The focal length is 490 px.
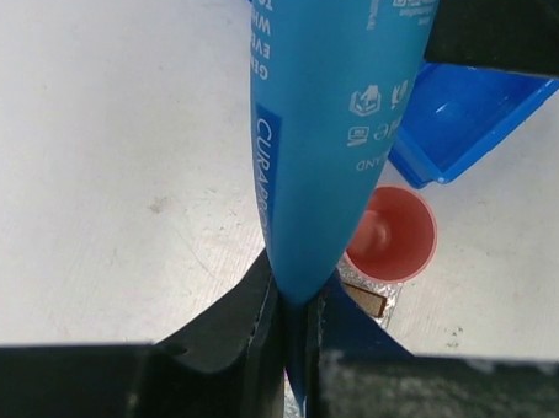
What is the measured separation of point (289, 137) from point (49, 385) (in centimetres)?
5.9

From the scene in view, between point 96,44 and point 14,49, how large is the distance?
3.26 inches

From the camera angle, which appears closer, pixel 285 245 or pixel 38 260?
pixel 285 245

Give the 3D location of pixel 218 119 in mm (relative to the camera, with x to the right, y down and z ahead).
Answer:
(-61, -91, 497)

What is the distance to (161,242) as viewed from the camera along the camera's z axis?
1.605ft

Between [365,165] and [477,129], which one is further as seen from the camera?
[477,129]

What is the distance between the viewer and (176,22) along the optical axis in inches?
19.91

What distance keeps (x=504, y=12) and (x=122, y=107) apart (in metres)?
0.45

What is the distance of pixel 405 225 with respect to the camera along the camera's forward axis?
16.98 inches

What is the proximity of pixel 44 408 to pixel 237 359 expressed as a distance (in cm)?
3.7

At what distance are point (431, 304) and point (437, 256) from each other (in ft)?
0.16

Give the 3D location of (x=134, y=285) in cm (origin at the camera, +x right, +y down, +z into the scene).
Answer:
(-14.1, 7.5, 48.6)

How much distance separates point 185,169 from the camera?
1.621 ft

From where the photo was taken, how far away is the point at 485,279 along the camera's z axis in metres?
0.48

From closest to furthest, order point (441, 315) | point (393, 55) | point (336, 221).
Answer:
point (393, 55) < point (336, 221) < point (441, 315)

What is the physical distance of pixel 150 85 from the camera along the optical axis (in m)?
0.50

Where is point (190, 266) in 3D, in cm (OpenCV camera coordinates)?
(-8.7, 5.6, 48.7)

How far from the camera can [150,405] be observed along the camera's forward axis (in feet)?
0.11

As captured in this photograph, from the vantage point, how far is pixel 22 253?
491 mm

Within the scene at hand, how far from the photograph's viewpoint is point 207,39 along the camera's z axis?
50.4 cm

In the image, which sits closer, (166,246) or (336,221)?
(336,221)

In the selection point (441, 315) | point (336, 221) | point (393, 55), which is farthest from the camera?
point (441, 315)

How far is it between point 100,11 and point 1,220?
0.23 meters
